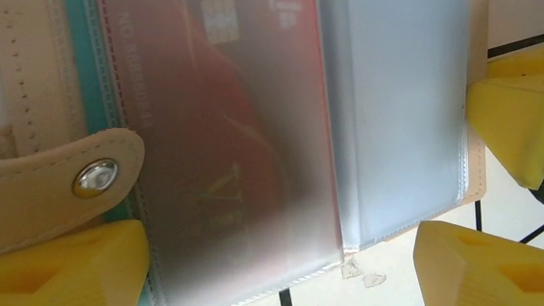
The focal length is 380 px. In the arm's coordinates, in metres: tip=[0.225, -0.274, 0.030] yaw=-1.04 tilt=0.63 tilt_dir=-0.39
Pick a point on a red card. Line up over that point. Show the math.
Red card: pixel (224, 116)
Going straight down, the gripper lands at: (259, 221)
Offset right in the image ≈ -0.010 m
Offset up in the image ≈ 0.029 m
Image right, in the arm's axes = (cos(yaw), sin(yaw)) = (cos(-1.04), sin(-1.04)) = (0.506, -0.862)
Image up, in the arm's axes = (-sin(yaw), cos(yaw)) = (0.862, 0.506)
Move = offset right · image right + offset up · image up = -0.010 · (0.506, -0.862) + 0.029 · (0.862, 0.506) = (0.020, 0.023) m
New position = tip + move = (0.225, -0.274) + (0.020, 0.023) = (0.245, -0.251) m
Distance to move = √(0.020² + 0.023²) = 0.030 m
Lined up before the move (within 0.02 m)? 0.030 ≥ 0.02, so no
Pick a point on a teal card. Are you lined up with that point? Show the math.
Teal card: pixel (91, 78)
Going straight down, the gripper lands at: (259, 221)
Offset right in the image ≈ -0.039 m
Offset up in the image ≈ 0.039 m
Image right, in the arm's axes = (cos(yaw), sin(yaw)) = (cos(-1.04), sin(-1.04)) = (0.506, -0.862)
Image up, in the arm's axes = (-sin(yaw), cos(yaw)) = (0.862, 0.506)
Move = offset right · image right + offset up · image up = -0.039 · (0.506, -0.862) + 0.039 · (0.862, 0.506) = (0.014, 0.053) m
New position = tip + move = (0.225, -0.274) + (0.014, 0.053) = (0.239, -0.221) m
Distance to move = √(0.014² + 0.053²) = 0.055 m
Lined up (within 0.02 m)? 0.055 ≥ 0.02, so no
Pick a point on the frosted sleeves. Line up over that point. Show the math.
Frosted sleeves: pixel (402, 88)
Going straight down, the gripper lands at: (259, 221)
Offset right in the image ≈ 0.054 m
Offset up in the image ≈ 0.034 m
Image right, in the arm's axes = (cos(yaw), sin(yaw)) = (cos(-1.04), sin(-1.04)) = (0.506, -0.862)
Image up, in the arm's axes = (-sin(yaw), cos(yaw)) = (0.862, 0.506)
Move = offset right · image right + offset up · image up = 0.054 · (0.506, -0.862) + 0.034 · (0.862, 0.506) = (0.057, -0.029) m
New position = tip + move = (0.225, -0.274) + (0.057, -0.029) = (0.282, -0.303) m
Distance to move = √(0.057² + (-0.029)²) = 0.064 m
Lined up before the move (within 0.02 m)? 0.064 ≥ 0.02, so no
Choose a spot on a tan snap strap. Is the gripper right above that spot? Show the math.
Tan snap strap: pixel (56, 179)
Going straight down, the gripper lands at: (259, 221)
Offset right in the image ≈ -0.047 m
Offset up in the image ≈ 0.018 m
Image right, in the arm's axes = (cos(yaw), sin(yaw)) = (cos(-1.04), sin(-1.04)) = (0.506, -0.862)
Image up, in the arm's axes = (-sin(yaw), cos(yaw)) = (0.862, 0.506)
Move = offset right · image right + offset up · image up = -0.047 · (0.506, -0.862) + 0.018 · (0.862, 0.506) = (-0.008, 0.050) m
New position = tip + move = (0.225, -0.274) + (-0.008, 0.050) = (0.217, -0.224) m
Distance to move = √((-0.008)² + 0.050²) = 0.051 m
Lined up (within 0.02 m)? 0.051 ≥ 0.02, so no
